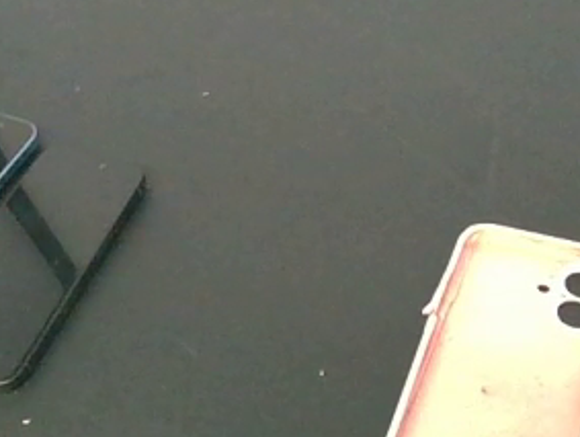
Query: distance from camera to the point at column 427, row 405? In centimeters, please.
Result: Roughly 34.9 cm.
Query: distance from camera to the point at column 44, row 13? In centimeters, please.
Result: Roughly 56.8 cm.
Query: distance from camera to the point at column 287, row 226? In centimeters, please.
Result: Roughly 42.2 cm.
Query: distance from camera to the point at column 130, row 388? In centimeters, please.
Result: Roughly 36.9 cm.
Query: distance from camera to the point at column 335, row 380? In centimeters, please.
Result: Roughly 36.2 cm.
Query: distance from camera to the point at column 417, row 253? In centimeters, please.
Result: Roughly 40.3 cm.
